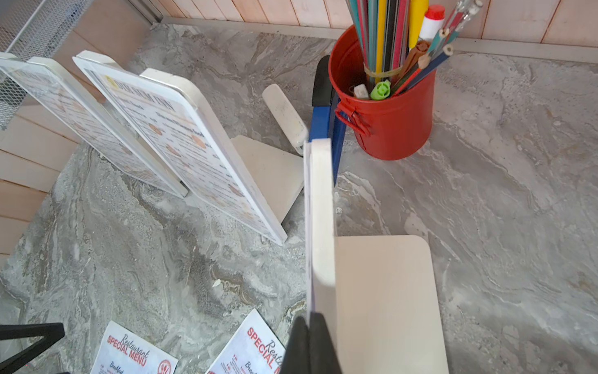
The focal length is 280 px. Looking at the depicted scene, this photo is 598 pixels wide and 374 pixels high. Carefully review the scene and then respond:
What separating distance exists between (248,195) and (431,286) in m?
0.197

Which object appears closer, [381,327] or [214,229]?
[381,327]

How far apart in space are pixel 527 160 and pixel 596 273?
0.341ft

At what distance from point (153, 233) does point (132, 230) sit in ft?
0.157

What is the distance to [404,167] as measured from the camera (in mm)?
314

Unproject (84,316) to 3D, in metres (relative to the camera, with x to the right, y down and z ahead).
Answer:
(-0.332, 0.188, 0.450)

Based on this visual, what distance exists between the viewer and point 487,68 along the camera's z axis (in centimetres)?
30.8

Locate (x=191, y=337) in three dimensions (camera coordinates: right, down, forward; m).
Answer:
(-0.136, 0.178, 0.363)

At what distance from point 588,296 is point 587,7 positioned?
265 mm

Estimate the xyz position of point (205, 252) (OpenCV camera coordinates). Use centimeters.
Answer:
(-13.0, 8.4, 39.4)

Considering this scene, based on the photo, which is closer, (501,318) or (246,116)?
(501,318)

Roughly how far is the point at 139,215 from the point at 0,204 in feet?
1.180

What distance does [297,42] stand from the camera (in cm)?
44.4

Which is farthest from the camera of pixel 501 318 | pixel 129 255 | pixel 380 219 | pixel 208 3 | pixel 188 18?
pixel 188 18

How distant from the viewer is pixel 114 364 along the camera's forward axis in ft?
1.308

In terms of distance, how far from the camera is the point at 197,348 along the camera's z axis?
1.164 ft

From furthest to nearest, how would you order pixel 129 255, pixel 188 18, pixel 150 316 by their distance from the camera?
1. pixel 188 18
2. pixel 129 255
3. pixel 150 316

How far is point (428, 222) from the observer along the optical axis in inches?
11.28

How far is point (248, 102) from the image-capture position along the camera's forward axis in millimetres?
451

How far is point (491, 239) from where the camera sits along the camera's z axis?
0.260m

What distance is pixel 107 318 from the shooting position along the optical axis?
43.1cm

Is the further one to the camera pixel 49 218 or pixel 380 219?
pixel 49 218

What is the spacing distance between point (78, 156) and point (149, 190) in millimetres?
254
